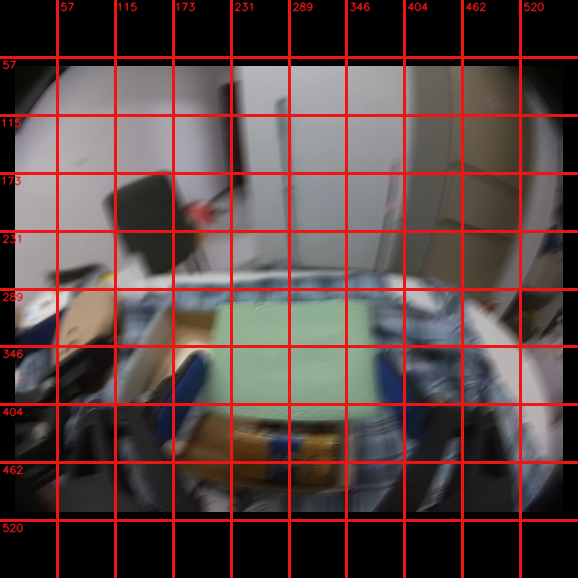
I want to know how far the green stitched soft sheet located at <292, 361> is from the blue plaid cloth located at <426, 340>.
7.6 inches
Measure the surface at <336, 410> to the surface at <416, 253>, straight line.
42.2 inches
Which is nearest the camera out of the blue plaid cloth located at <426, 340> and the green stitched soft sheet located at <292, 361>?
The green stitched soft sheet
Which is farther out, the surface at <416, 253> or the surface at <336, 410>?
The surface at <416, 253>
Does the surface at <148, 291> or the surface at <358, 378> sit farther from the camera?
The surface at <148, 291>
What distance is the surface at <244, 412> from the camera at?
3.8 inches
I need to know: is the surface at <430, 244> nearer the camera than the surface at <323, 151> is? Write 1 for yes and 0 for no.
1
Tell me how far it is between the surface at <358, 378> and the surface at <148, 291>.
14.1 inches
